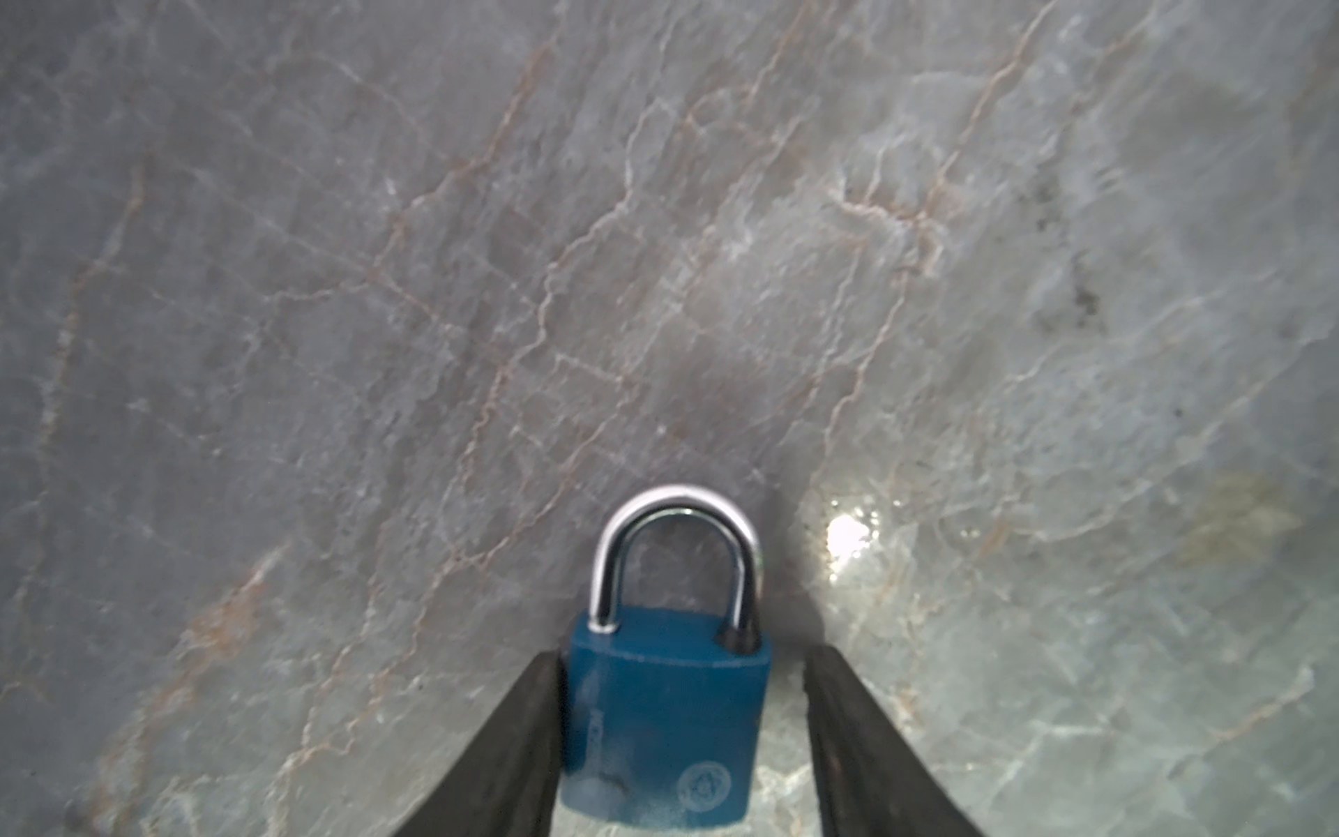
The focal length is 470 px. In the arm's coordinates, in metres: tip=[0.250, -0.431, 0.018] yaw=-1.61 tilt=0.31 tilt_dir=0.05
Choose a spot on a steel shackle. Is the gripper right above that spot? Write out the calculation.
Steel shackle: at (667, 501)
Spot straight below the gripper: (674, 684)
Offset right in the image ≈ -0.001 m
Offset up in the image ≈ 0.036 m
Image right, in the arm's axes = (cos(yaw), sin(yaw)) = (cos(-1.61), sin(-1.61)) = (-0.039, -0.999)
Image up, in the arm's axes = (-sin(yaw), cos(yaw)) = (0.999, -0.039)
Move = offset right × image right + offset up × image up = -0.001 × (-0.039, -0.999) + 0.036 × (0.999, -0.039) = (0.036, 0.000) m
Target = tip + move = (0.250, -0.431) + (0.036, 0.000) = (0.286, -0.431) m
Distance to move = √(0.036² + 0.000²) = 0.036 m
Lined up (within 0.02 m)? 0.036 ≥ 0.02, so no
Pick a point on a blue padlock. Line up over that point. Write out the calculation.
Blue padlock: at (667, 672)
Spot straight below the gripper: (674, 684)
Offset right in the image ≈ 0.000 m
Offset up in the image ≈ 0.010 m
Image right, in the arm's axes = (cos(yaw), sin(yaw)) = (cos(-1.61), sin(-1.61)) = (-0.039, -0.999)
Image up, in the arm's axes = (-sin(yaw), cos(yaw)) = (0.999, -0.039)
Move = offset right × image right + offset up × image up = 0.000 × (-0.039, -0.999) + 0.010 × (0.999, -0.039) = (0.010, 0.000) m
Target = tip + move = (0.250, -0.431) + (0.010, 0.000) = (0.260, -0.431) m
Distance to move = √(0.010² + 0.000²) = 0.010 m
Lined up to begin with (within 0.02 m)? 0.010 < 0.02, so yes
